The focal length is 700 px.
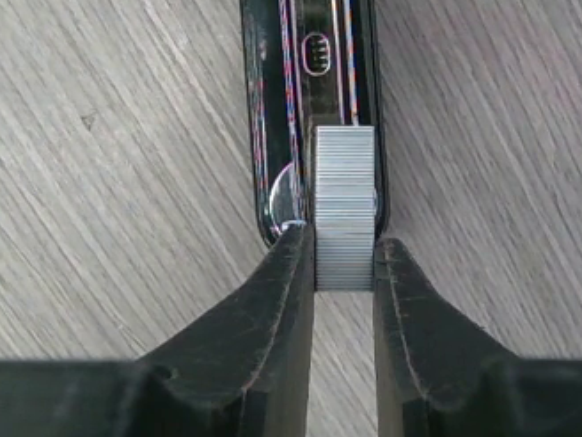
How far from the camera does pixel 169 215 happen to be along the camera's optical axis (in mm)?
194

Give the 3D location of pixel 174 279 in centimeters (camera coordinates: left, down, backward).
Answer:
(3.2, 1.7, -19.9)

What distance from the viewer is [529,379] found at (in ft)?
0.109

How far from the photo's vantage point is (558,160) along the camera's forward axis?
193mm

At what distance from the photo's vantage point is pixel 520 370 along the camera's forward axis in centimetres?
3.4

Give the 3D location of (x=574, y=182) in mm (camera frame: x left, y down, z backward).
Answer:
(-82, -10, -194)

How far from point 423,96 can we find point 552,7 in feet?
0.142

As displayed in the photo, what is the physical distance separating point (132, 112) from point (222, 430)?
5.84 inches

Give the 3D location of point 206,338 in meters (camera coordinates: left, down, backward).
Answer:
(0.011, 0.015, -0.091)

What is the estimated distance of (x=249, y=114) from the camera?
18.0 cm

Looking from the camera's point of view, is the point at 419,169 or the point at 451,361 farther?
the point at 419,169

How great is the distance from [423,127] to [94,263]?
97mm

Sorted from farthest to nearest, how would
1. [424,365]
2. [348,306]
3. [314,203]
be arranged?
[348,306] → [314,203] → [424,365]

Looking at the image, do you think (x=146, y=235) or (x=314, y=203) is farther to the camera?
(x=146, y=235)

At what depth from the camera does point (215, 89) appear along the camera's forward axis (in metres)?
0.185

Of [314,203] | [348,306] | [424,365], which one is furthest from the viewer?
[348,306]

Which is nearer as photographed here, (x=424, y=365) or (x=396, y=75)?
(x=424, y=365)

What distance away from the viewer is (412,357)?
0.081 meters

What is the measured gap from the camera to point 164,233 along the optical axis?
195 millimetres

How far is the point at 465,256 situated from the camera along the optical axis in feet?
0.654

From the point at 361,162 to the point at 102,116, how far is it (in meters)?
0.078

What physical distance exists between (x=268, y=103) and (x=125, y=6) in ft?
0.150
